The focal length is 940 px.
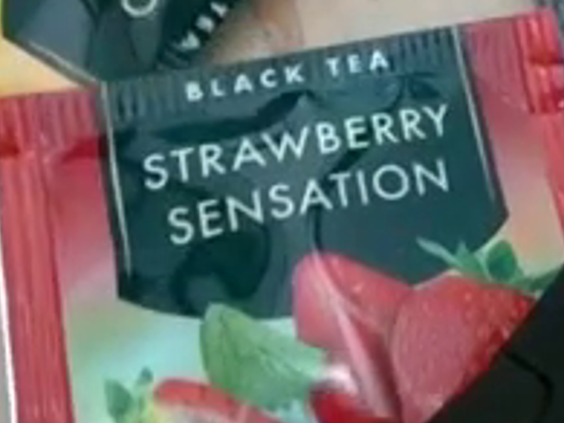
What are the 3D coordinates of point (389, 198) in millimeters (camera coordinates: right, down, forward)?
(12, -1, 107)

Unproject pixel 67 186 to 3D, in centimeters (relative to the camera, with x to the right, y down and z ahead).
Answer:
(-2.3, -0.3, 11.4)

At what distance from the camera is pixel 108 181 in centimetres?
11.3

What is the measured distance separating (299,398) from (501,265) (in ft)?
0.08

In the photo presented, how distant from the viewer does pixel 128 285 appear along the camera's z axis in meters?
0.11

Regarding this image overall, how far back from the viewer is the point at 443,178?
0.11 meters

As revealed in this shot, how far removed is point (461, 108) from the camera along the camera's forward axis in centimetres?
10.8

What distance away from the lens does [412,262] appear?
105 millimetres

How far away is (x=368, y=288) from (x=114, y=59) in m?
0.04

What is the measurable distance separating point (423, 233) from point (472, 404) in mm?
40

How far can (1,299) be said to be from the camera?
0.371 feet

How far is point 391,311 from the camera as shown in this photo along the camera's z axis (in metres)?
0.10

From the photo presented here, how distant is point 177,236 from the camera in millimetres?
110

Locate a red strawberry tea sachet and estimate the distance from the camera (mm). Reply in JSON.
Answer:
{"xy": [276, 250], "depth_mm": 108}
